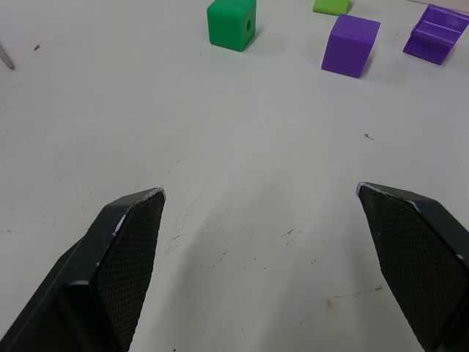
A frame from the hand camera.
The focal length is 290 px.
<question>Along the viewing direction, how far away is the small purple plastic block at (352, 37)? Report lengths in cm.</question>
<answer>18.9 centimetres</answer>
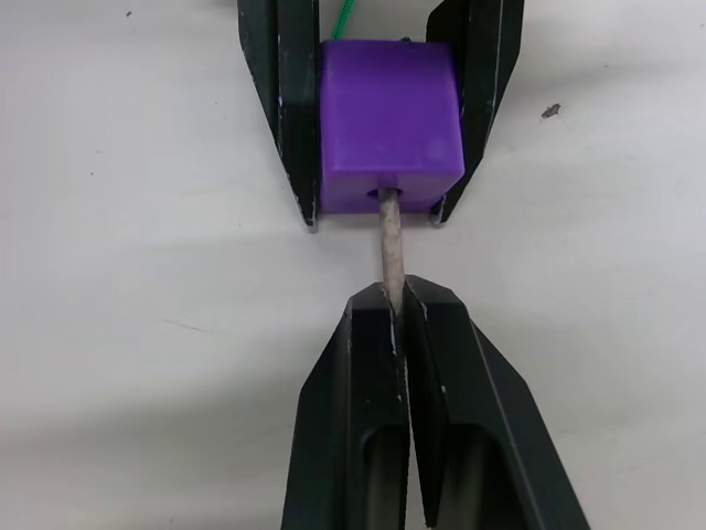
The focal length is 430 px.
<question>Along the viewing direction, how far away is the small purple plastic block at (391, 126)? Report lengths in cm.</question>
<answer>8.8 centimetres</answer>
